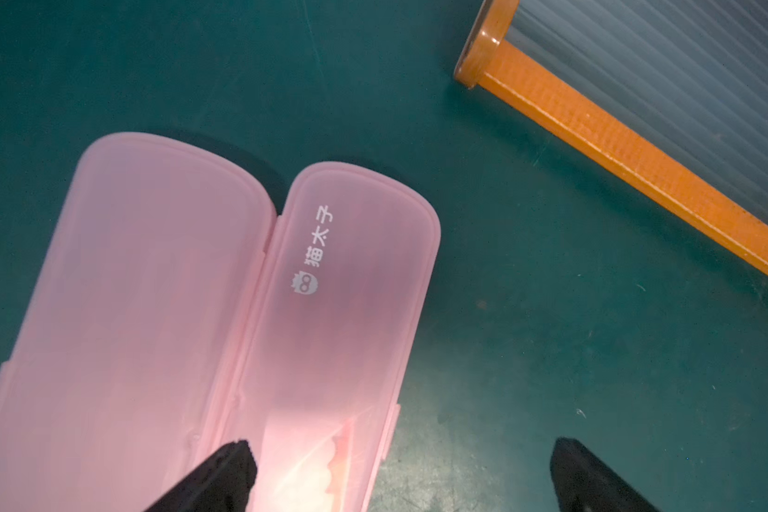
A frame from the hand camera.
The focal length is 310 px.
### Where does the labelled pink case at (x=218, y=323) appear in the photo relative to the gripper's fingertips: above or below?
above

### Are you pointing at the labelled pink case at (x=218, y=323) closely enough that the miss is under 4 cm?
no

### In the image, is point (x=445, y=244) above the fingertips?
yes

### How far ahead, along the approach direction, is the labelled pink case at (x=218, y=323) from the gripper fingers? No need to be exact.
roughly 5 cm

